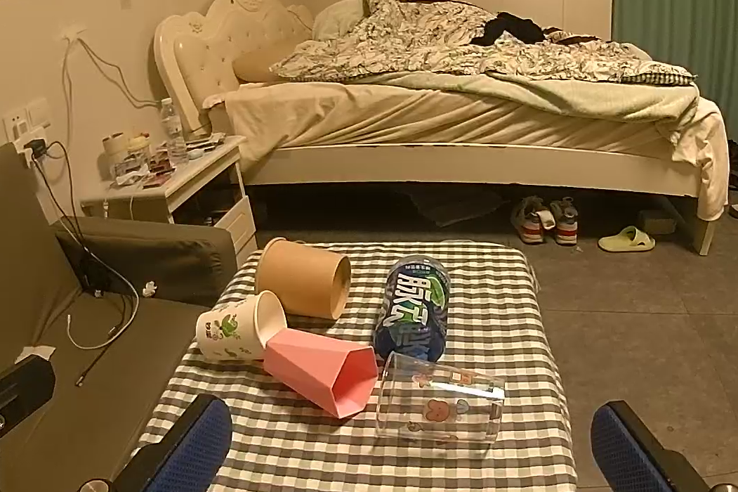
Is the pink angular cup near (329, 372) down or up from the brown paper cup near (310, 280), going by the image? Down
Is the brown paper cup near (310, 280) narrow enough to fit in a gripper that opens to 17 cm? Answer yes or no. Yes
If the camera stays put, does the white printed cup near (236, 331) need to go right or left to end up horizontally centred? Right
